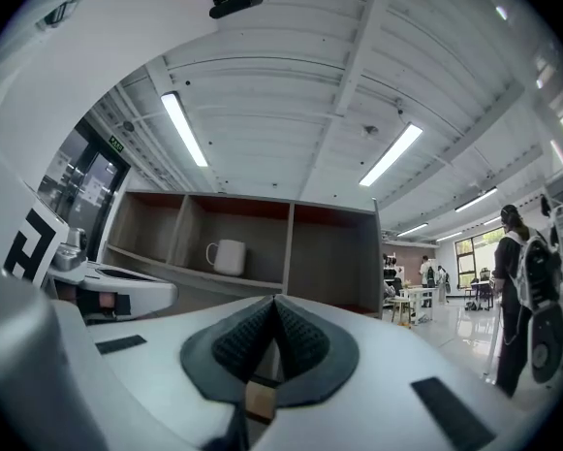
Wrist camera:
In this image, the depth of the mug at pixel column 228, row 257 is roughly 1.2 feet.
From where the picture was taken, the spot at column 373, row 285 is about 1.2 feet away.
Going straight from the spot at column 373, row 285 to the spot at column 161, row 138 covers 11.0 feet.
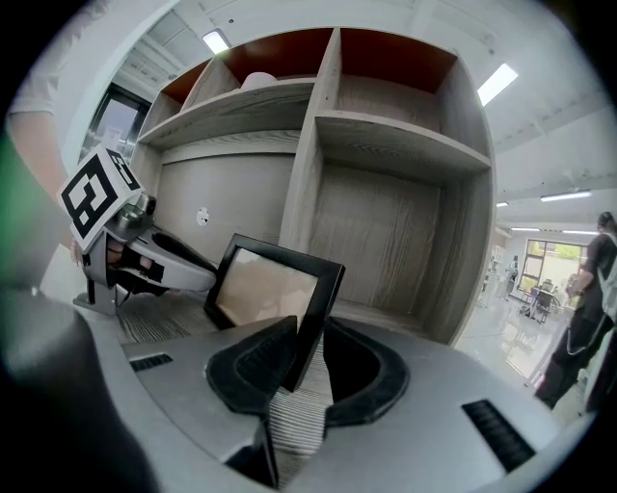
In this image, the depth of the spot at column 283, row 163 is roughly 0.9 feet.
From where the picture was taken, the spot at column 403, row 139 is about 0.5 feet away.
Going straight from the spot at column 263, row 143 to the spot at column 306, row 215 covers 0.7 feet.
